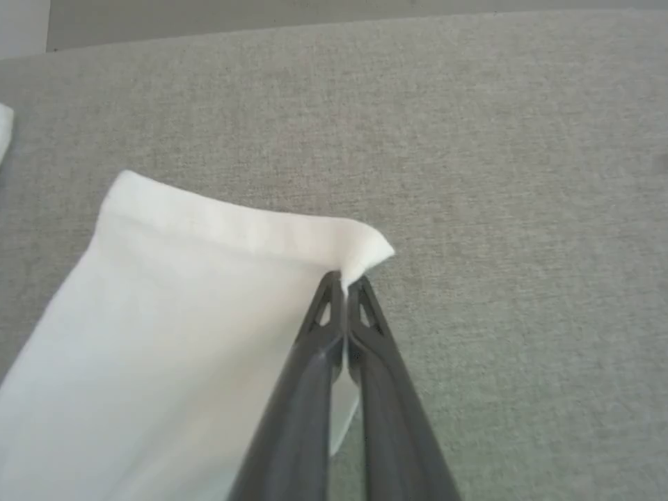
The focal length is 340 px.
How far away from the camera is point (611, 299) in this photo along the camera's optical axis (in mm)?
114

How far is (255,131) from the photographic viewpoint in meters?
0.13

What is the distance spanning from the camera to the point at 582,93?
13.6cm

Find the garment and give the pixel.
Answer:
(165, 314)

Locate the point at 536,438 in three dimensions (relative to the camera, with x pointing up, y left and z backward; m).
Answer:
(-0.058, -0.062, -0.103)

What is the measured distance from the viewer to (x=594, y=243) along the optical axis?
4.67 inches

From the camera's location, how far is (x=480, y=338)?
111 mm

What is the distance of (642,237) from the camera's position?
12.0 centimetres

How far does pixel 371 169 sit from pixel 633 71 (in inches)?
4.84

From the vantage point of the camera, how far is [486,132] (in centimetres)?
13.3

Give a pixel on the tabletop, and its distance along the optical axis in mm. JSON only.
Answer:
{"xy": [547, 174], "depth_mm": 127}

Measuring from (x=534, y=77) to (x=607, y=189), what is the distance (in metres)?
0.05

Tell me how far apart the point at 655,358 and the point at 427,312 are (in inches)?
3.06

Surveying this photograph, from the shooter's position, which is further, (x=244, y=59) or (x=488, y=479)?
(x=244, y=59)

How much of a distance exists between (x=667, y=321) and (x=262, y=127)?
0.16 meters

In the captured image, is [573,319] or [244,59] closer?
[573,319]

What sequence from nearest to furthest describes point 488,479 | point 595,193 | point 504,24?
point 488,479 → point 595,193 → point 504,24

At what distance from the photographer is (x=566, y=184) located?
12.6 centimetres

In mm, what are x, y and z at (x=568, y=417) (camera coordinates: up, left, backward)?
(-52, -73, -105)
